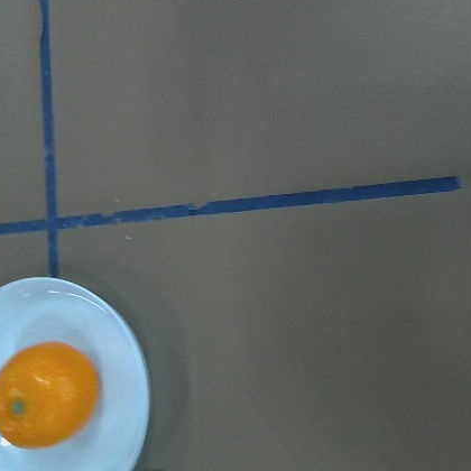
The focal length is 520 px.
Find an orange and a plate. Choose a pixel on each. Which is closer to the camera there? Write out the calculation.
Orange: pixel (45, 391), depth ≈ 37.3 cm
Plate: pixel (29, 311), depth ≈ 43.0 cm
Comparison: 37.3 < 43.0
Closer to the camera: orange
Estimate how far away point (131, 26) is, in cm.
42.9
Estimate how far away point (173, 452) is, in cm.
39.4
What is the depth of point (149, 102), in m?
0.420
